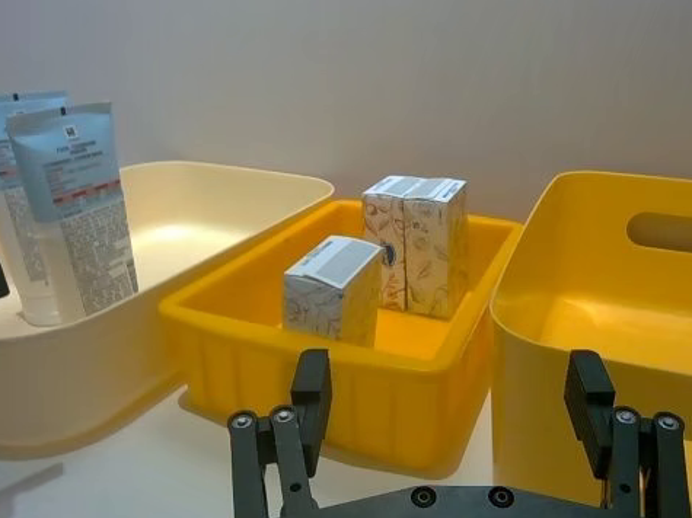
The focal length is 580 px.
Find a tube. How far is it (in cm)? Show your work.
Location: (64, 144)
Edges: (35, 220), (124, 204)
Apparent span = √((124 − 35)² + (220 − 204)²) = 90 px
Real span ≈ 5.6 cm
Depth = focal length × real span ÷ apparent span = 580 × 5.6 ÷ 90 = 36.1 cm
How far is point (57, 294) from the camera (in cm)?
36.7
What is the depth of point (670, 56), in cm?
42.4
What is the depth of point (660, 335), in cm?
45.4
